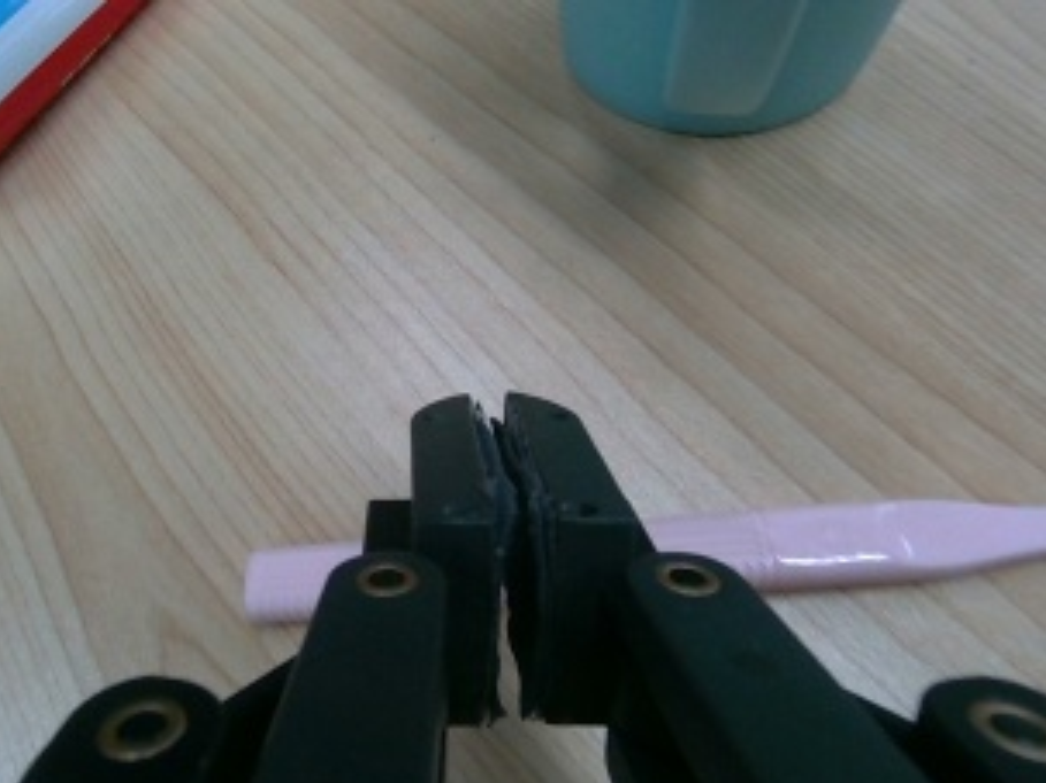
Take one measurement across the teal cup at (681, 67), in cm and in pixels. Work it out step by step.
Actual size ≈ 6.0 cm
Edges: (571, 67), (861, 67)
Size in pixels = 861 - 571 = 290 px
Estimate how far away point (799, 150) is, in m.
0.160
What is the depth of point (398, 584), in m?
0.071
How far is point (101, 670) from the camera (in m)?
0.130
